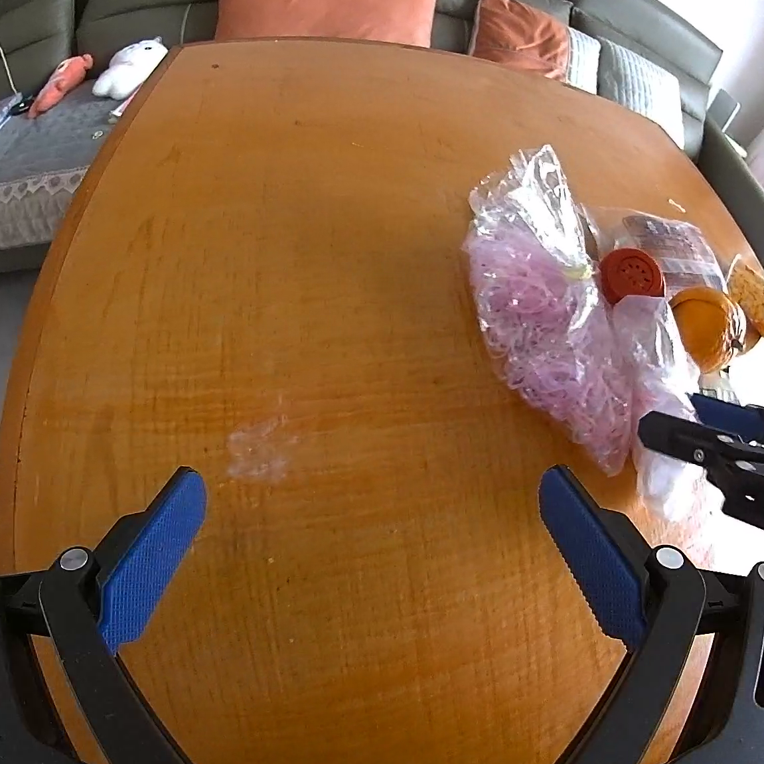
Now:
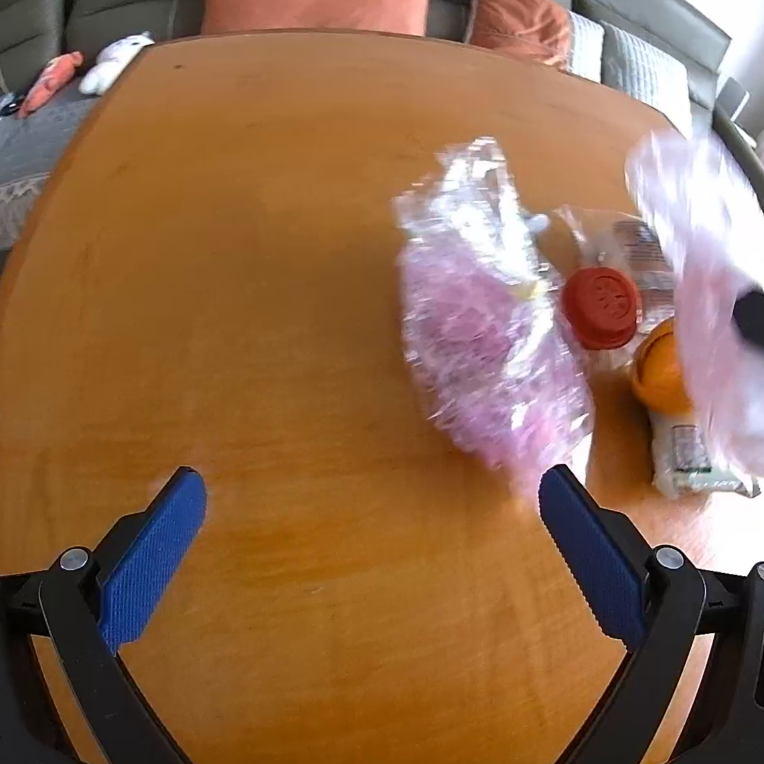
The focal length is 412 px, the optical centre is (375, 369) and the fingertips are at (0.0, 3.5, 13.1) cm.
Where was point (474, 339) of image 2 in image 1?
[535, 312]
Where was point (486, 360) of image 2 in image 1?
[547, 330]
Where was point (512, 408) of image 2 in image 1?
[573, 368]
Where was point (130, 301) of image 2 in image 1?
[193, 274]
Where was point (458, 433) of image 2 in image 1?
[528, 391]
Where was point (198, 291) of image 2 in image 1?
[262, 265]
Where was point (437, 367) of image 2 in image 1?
[506, 336]
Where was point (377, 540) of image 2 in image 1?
[449, 482]
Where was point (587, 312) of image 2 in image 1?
[616, 288]
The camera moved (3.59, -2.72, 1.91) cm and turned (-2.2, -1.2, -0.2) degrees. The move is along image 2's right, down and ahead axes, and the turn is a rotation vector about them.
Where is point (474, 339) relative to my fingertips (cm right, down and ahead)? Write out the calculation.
Same point in image 1: (535, 312)
Lens distortion: too large to triangulate
Estimated depth: about 16.9 cm
Right of the camera = (x - centre x) * depth / focal length = (474 - 375) * 16.9 / 412 = 4.1 cm
Down from the camera = (y - centre y) * depth / focal length = (339 - 369) * 16.9 / 412 = -1.2 cm
Offset = (right, down, depth) - fingertips = (4.1, -1.2, 16.9) - (0.0, 3.5, 13.1) = (4.1, -4.7, 3.8) cm
Would the fingertips close on that exact spot? no
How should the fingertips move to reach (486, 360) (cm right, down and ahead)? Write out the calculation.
Same point in image 1: (547, 330)
Lens distortion: too large to triangulate
Estimated depth: about 16.8 cm
Right of the camera: about 4.7 cm
Down from the camera: about -0.4 cm
Offset = (right, down, depth) - fingertips = (4.7, -0.4, 16.8) - (0.0, 3.5, 13.1) = (4.7, -3.9, 3.7) cm
Would the fingertips close on that exact spot? no
